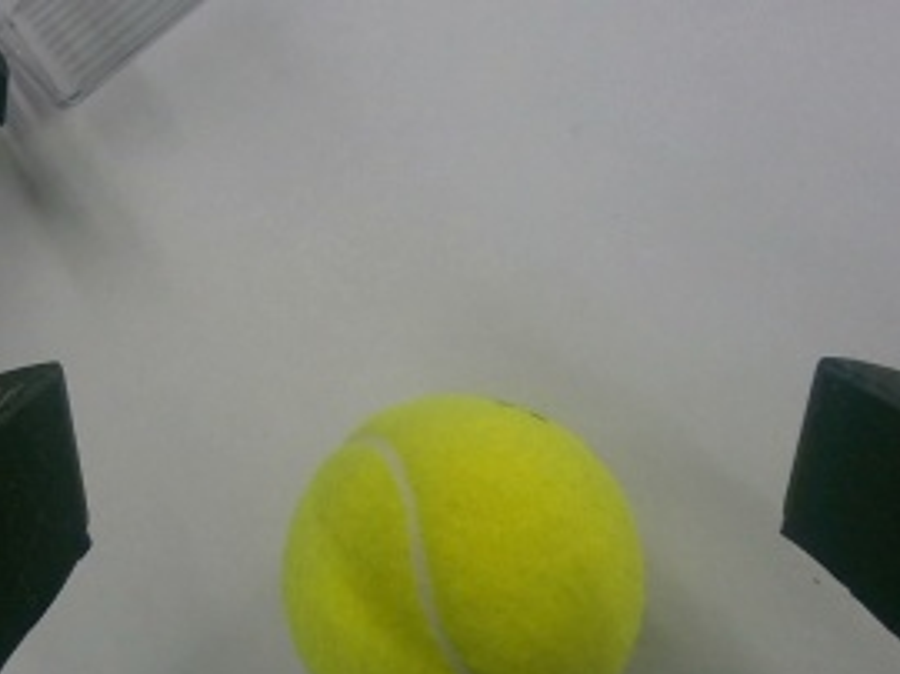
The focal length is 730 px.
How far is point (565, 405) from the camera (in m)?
0.178
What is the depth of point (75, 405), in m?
0.235
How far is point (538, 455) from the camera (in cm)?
11.9
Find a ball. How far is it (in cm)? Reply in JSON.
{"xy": [468, 578], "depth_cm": 10.8}
